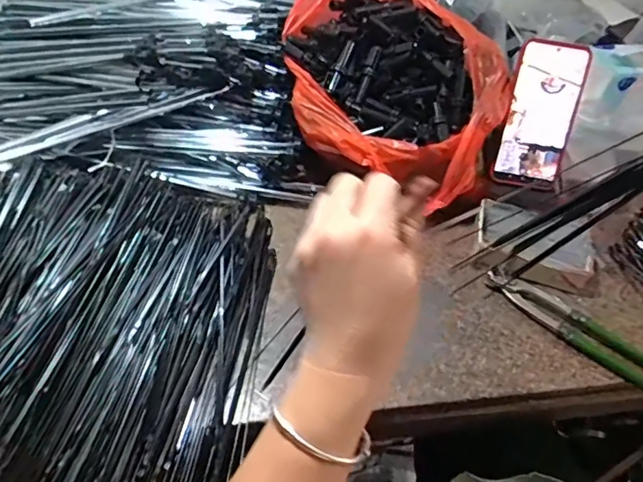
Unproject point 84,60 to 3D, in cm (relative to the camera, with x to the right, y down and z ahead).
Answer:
(-28.1, -21.4, 61.2)

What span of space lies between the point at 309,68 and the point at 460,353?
0.384 metres

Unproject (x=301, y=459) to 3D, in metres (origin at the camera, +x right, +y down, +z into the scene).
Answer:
(-0.010, 0.113, 0.266)

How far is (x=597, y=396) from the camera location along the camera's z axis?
52.2 centimetres

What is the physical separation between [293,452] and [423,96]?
0.454 meters

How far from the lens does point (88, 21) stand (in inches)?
26.21

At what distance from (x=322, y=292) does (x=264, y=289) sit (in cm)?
28.4

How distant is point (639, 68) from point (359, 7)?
42.6cm

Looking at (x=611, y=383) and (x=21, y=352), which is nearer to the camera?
(x=21, y=352)

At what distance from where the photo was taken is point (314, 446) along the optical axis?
26.6cm

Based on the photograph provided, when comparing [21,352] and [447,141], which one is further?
[447,141]

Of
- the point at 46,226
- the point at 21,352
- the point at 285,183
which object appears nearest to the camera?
the point at 21,352

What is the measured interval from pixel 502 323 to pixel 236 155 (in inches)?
14.25

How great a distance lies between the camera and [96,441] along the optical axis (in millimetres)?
417

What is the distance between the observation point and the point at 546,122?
1.975 ft

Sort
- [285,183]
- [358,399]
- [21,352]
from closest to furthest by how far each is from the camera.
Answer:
[358,399] → [21,352] → [285,183]

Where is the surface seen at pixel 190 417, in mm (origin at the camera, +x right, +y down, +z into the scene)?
(-114, 154, 450)

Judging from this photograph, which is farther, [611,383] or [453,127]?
[453,127]

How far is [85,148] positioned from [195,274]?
9.00 inches

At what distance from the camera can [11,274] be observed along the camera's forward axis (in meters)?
0.456

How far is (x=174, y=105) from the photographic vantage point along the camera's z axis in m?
0.648

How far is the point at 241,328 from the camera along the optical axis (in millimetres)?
507

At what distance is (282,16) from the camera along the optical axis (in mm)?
710
